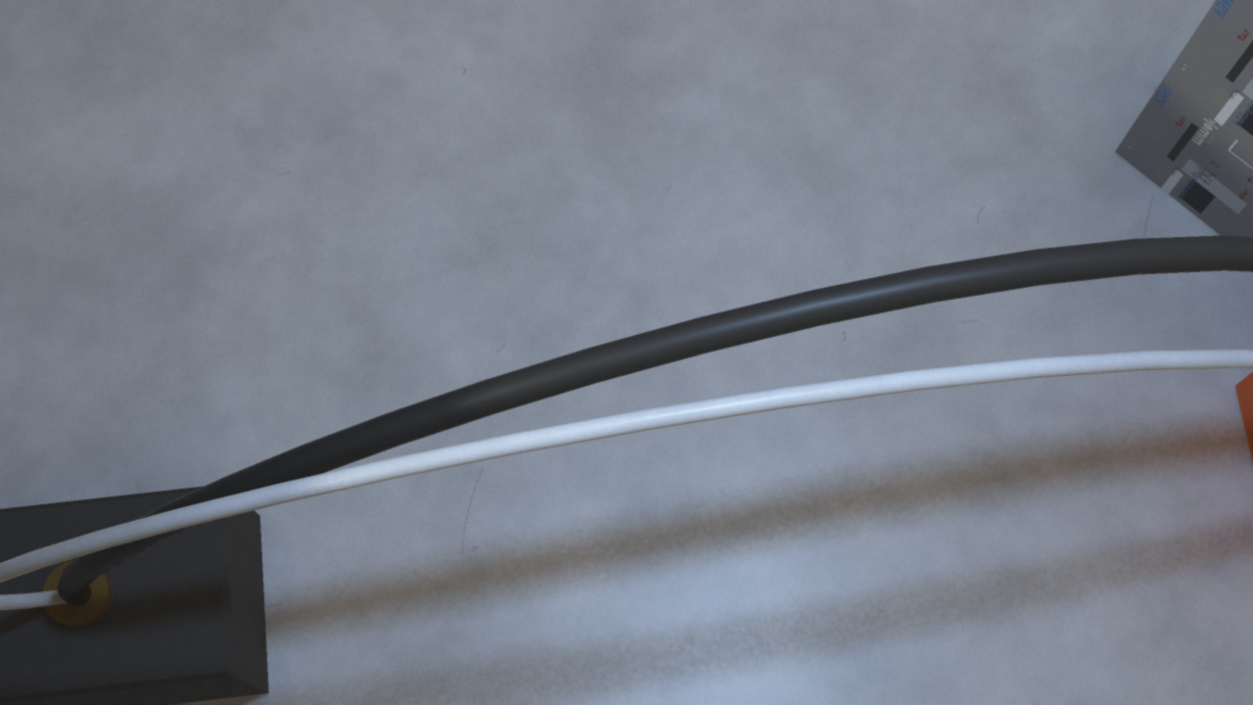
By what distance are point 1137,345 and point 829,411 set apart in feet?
0.431

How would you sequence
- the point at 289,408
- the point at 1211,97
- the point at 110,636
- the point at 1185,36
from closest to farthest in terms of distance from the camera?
the point at 110,636 → the point at 1211,97 → the point at 289,408 → the point at 1185,36

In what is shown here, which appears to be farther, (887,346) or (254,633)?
(887,346)

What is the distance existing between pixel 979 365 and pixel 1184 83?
0.940 ft

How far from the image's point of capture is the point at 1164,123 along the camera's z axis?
670mm

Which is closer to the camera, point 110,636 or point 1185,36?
point 110,636

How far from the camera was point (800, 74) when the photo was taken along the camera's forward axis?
2.383 ft

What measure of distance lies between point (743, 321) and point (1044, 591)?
29.1 cm

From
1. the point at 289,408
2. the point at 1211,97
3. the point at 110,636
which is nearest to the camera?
the point at 110,636

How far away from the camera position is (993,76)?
0.725 m

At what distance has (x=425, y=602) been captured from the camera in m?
0.661

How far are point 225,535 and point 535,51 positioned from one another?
25.7cm

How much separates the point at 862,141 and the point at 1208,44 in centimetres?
15.6

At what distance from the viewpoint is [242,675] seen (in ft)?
1.989

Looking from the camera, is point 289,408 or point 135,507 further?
point 289,408

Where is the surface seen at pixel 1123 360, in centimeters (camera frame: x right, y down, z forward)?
(12.5, 0.2, 41.8)

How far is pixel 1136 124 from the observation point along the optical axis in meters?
0.686

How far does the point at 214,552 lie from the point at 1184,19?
1.538 feet

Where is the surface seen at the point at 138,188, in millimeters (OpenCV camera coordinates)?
(-209, -70, 714)

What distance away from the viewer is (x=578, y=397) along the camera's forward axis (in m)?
0.685

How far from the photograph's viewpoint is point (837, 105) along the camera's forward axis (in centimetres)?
72.2

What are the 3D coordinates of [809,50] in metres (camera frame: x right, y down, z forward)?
(0.080, -0.132, 0.730)

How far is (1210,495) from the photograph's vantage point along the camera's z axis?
67.0 centimetres
